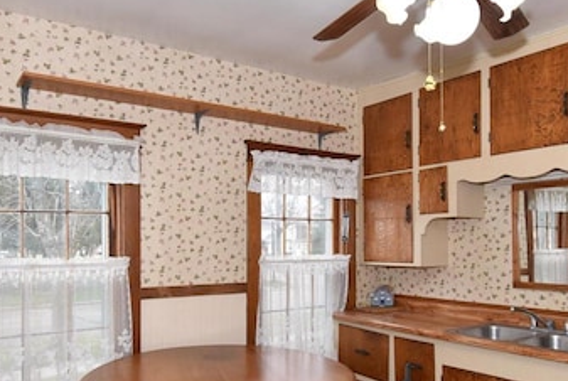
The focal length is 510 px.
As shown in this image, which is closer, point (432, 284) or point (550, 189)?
point (550, 189)

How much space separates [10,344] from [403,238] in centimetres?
251

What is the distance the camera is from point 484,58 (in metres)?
3.17

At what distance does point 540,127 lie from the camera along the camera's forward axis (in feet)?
9.35

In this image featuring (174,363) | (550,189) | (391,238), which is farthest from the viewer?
(391,238)

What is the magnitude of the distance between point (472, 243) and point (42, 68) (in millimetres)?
2867

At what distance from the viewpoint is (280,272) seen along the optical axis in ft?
11.5

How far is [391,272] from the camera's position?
401 centimetres

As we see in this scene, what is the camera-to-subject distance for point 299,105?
379 centimetres

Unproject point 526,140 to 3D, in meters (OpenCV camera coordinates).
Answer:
(1.37, -0.27, 2.91)

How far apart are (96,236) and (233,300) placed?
96 centimetres

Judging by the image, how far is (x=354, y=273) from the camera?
12.9 ft

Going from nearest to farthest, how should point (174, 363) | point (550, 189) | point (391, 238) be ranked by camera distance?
point (174, 363) < point (550, 189) < point (391, 238)

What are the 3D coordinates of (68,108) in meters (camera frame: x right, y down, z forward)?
(-1.18, -0.44, 2.84)

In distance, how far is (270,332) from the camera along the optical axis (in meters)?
3.43

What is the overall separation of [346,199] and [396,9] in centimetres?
258

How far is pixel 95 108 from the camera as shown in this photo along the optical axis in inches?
115

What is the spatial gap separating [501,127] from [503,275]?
0.97 meters

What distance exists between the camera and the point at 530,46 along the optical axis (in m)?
2.96

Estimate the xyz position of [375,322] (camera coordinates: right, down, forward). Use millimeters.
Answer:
(599, 875, 3292)

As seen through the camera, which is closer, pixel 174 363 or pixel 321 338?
pixel 174 363

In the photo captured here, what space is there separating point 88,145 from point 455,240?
98.0 inches

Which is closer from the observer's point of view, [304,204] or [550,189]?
[550,189]
